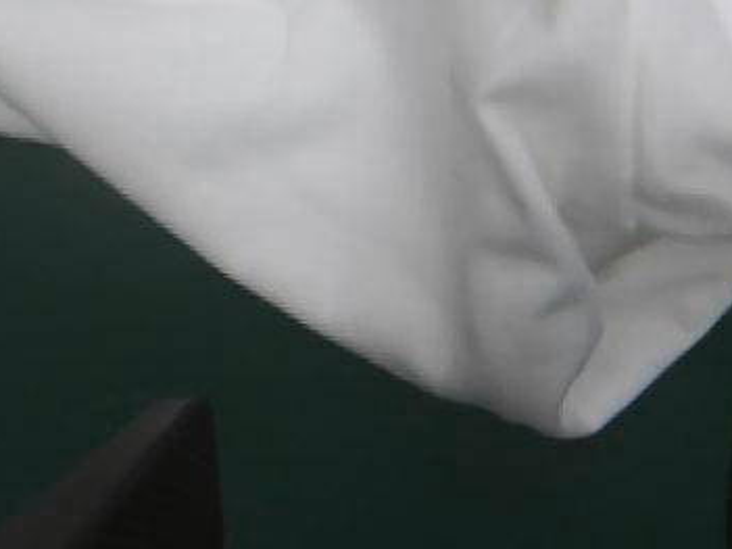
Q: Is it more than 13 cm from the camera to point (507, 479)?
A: Yes.
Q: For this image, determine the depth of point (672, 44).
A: ~12.3 cm.
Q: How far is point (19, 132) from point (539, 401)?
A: ~12.7 cm.
